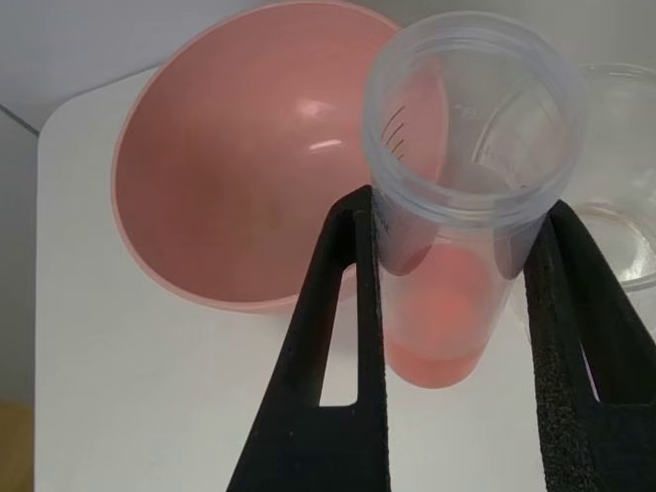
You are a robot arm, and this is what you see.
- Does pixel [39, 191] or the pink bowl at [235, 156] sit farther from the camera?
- It would be pixel [39, 191].
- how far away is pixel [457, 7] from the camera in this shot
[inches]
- It's about 14.2 in away.
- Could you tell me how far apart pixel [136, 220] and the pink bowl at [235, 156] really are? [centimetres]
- My estimate is 7.2 cm.
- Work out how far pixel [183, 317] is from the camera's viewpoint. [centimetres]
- It's about 34.6 cm away.
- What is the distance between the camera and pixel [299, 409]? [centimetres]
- Depth: 8.1 cm.
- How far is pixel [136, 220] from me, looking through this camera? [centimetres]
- Its depth is about 29.0 cm.
